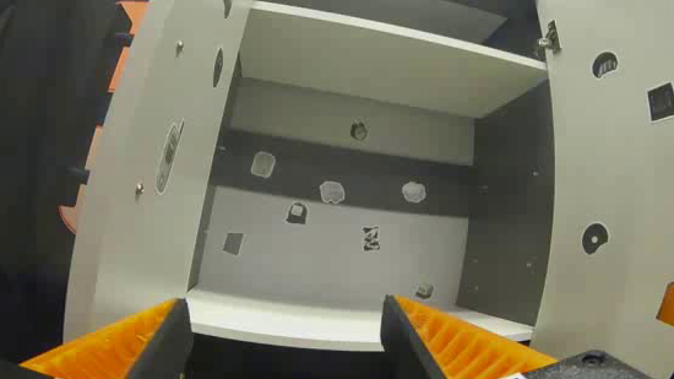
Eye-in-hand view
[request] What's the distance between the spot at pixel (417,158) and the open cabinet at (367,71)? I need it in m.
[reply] 0.215
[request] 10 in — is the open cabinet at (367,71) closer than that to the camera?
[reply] No
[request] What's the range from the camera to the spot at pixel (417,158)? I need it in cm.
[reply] 72.5
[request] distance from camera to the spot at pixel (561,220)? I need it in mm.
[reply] 492
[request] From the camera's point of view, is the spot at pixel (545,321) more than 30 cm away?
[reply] Yes
